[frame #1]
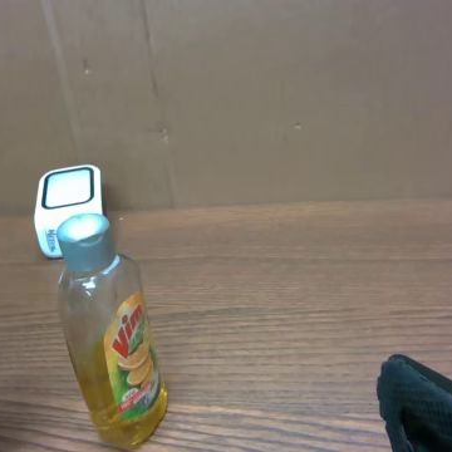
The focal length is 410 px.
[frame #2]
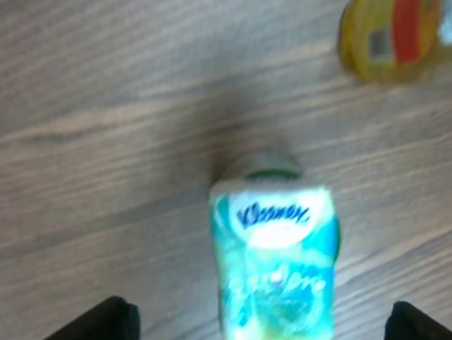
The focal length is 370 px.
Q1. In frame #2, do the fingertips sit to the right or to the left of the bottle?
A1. left

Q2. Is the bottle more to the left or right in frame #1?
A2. left

